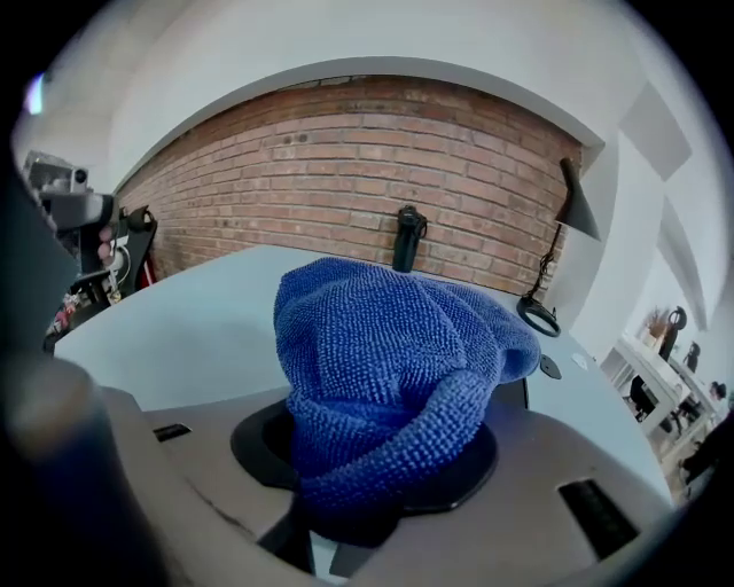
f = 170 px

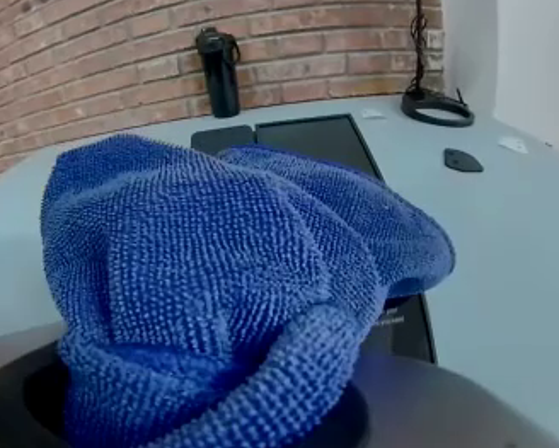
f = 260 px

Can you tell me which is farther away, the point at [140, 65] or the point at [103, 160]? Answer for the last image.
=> the point at [140, 65]
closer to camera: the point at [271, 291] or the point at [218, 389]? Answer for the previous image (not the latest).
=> the point at [218, 389]
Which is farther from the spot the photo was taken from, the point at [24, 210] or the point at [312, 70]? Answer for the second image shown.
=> the point at [312, 70]
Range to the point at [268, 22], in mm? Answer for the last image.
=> approx. 515 mm
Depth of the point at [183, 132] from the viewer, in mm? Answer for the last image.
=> approx. 523 mm
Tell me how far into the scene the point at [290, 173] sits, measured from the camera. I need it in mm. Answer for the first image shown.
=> approx. 566 mm
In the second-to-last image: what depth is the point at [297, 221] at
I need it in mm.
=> approx. 643 mm
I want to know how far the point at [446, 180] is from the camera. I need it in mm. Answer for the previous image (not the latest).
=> approx. 474 mm
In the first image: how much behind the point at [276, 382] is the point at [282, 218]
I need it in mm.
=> approx. 468 mm
